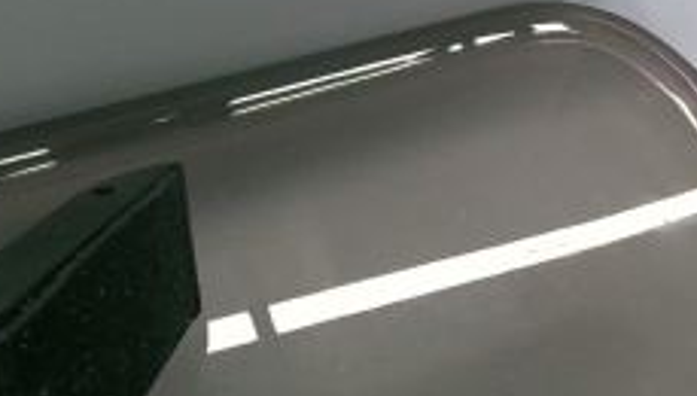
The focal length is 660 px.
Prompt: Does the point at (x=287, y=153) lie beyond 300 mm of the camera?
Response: no

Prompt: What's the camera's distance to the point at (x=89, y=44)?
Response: around 115 mm

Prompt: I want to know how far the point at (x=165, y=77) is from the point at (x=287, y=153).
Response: around 26 mm

